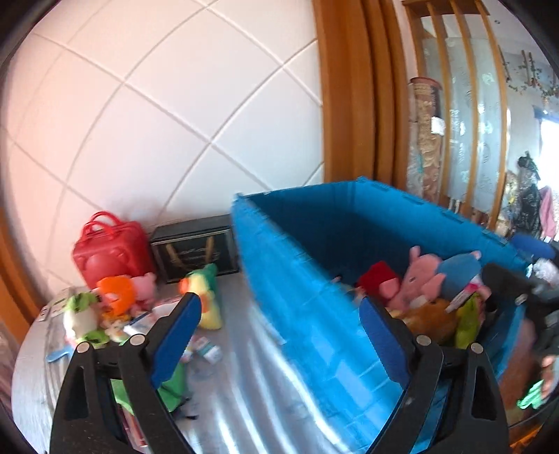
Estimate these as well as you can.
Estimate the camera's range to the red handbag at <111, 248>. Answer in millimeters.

497 mm.

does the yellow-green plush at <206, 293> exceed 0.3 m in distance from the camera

yes

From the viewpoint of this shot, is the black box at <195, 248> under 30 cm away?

no

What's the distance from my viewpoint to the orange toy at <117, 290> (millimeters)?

It's about 416 mm away.

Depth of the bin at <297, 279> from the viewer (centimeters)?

I'd estimate 23.9 cm.

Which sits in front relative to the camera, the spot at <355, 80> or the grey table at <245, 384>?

The grey table at <245, 384> is nearer the lens.

